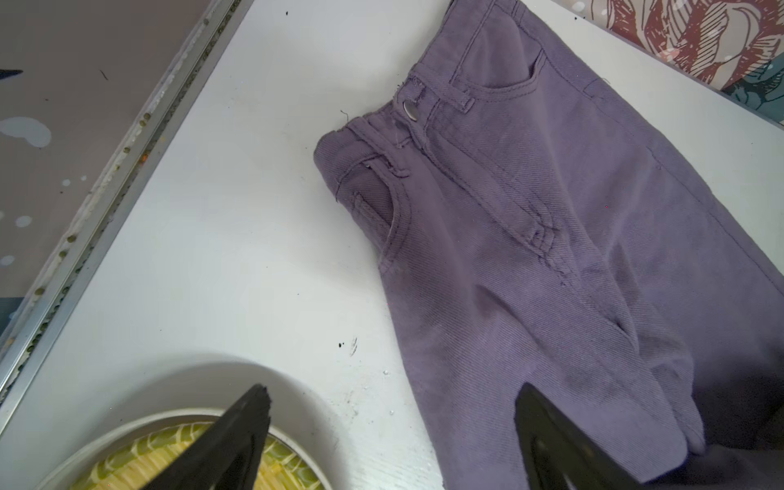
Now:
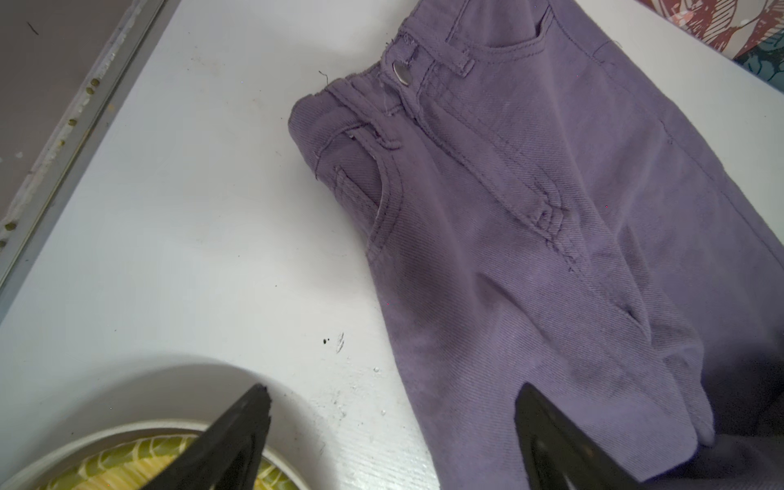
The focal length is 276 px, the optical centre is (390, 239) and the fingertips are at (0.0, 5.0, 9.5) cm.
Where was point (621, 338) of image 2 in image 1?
[611, 348]
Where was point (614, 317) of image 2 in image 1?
[603, 328]
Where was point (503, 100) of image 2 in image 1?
[499, 133]
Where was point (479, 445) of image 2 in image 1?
[477, 438]
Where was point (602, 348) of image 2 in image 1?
[593, 356]
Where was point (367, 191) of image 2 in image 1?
[380, 212]
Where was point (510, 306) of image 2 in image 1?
[506, 315]
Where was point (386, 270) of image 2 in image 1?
[396, 280]
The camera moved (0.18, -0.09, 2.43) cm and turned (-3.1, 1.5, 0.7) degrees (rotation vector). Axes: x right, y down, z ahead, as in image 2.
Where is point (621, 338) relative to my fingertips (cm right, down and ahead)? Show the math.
Same point in image 1: (611, 348)
Lens distortion: small
Without the rotation = (611, 348) rotated by (3.1, -1.5, -0.7) degrees = (597, 327)
Disparity in x = 597 - 621 = -24 px
Pixels from centre = 597 - 390 = 207 px
Depth = (focal length * move right - pixels from centre * move ahead) / disparity = (276 * 0.18 - 207 * 2.43) / (-24) = (49.68 - 503.01) / (-24) = -453.33 / (-24) = 18.9 cm
Right of the camera: about 15.9 cm
Down from the camera: about 6.4 cm
From the fingertips = (right, down, depth) - fingertips = (15.9, 6.4, 18.9) - (0.0, 5.0, 9.5) = (15.9, 1.4, 9.4) cm
Between the fingers? no
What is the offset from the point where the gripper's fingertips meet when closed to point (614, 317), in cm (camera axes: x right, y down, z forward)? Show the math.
Same point in image 1: (603, 328)
Lens distortion: small
Without the rotation = (603, 328) rotated by (3.1, -1.5, -0.7) degrees = (590, 308)
Disparity in x = 590 - 614 = -24 px
Pixels from centre = 590 - 390 = 200 px
Depth = (focal length * move right - pixels from centre * move ahead) / disparity = (276 * 0.18 - 200 * 2.43) / (-24) = (49.68 - 486) / (-24) = -436.32 / (-24) = 18.2 cm
Right of the camera: about 14.8 cm
Down from the camera: about 4.8 cm
From the fingertips = (right, down, depth) - fingertips = (14.8, 4.8, 18.2) - (0.0, 5.0, 9.5) = (14.8, -0.2, 8.7) cm
Between the fingers? no
